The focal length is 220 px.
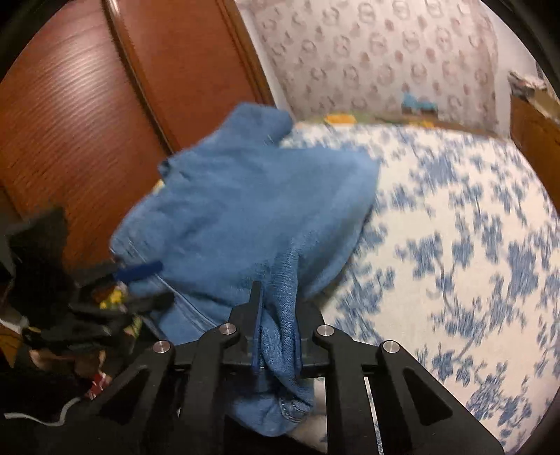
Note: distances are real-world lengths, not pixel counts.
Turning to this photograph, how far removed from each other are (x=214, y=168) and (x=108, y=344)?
25.6cm

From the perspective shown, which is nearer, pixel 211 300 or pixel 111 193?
pixel 211 300

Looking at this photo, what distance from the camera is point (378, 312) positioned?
14.1 cm

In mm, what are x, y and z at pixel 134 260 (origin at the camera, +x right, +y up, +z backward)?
(-162, -34, -211)

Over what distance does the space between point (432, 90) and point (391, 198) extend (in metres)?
1.982

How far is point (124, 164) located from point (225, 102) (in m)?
0.632

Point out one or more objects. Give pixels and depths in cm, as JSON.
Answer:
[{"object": "bed", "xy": [455, 252], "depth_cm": 14.3}]

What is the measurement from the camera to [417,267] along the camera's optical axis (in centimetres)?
15.2

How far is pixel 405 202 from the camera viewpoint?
0.206 metres

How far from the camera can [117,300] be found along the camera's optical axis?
22.90 inches

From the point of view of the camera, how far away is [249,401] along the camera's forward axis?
96mm

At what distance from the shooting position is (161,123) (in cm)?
74.8

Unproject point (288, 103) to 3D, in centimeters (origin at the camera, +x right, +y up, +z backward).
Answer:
(16.0, 139.8, -206.1)

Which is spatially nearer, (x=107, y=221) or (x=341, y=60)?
(x=107, y=221)

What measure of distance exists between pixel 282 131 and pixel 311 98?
1902mm

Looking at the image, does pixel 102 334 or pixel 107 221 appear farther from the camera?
pixel 107 221

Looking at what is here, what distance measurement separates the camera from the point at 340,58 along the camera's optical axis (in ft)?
4.712

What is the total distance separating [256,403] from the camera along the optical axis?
96mm
